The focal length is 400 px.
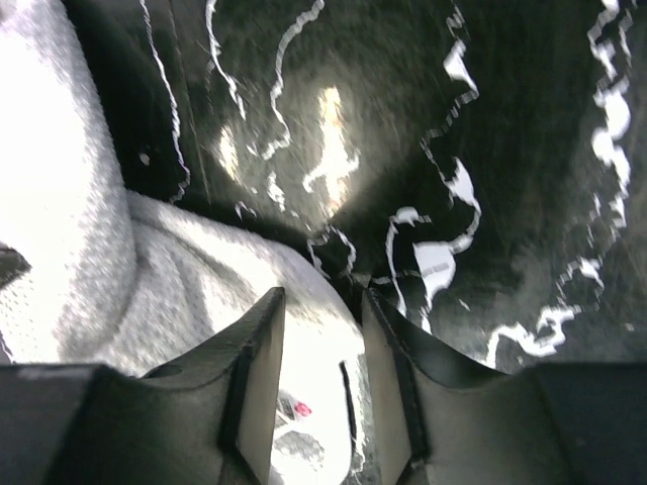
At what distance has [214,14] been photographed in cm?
12.4

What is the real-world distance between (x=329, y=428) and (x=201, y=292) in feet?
0.290

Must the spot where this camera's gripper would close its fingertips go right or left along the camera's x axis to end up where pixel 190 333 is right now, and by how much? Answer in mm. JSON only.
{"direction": "left", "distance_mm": 50}

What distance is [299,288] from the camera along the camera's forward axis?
150mm

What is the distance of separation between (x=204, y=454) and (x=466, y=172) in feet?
0.328

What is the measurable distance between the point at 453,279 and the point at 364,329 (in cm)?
3.7

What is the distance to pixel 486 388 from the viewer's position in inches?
1.66

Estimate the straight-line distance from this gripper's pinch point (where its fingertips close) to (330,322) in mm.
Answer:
11

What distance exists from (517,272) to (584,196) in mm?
30

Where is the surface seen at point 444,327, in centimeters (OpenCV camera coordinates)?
(4.3, 3.0, 14.6)

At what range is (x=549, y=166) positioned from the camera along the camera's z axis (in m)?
0.110

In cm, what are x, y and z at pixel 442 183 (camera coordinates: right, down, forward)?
(3.6, -2.0, 12.3)

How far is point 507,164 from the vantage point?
0.113 metres

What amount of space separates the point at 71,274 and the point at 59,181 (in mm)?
32

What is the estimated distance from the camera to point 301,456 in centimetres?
19.2

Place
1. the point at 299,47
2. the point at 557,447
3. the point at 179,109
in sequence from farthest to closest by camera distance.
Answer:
the point at 179,109, the point at 299,47, the point at 557,447

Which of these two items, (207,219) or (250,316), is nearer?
(250,316)

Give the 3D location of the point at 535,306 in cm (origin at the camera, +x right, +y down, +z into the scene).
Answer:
(6.8, 2.0, 13.0)

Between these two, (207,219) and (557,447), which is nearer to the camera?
(557,447)

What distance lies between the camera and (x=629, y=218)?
10.8 cm

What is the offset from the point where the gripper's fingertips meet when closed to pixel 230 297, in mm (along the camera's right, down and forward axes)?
(-36, 0, 6)

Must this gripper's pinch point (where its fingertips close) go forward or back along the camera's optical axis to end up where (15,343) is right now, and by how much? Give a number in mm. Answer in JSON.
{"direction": "forward", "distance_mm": 67}

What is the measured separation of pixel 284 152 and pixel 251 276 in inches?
1.92

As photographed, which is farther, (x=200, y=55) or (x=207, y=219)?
(x=207, y=219)

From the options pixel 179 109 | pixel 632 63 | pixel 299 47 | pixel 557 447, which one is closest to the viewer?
pixel 557 447

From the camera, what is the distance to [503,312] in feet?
0.442

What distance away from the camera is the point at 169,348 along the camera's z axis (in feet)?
0.476
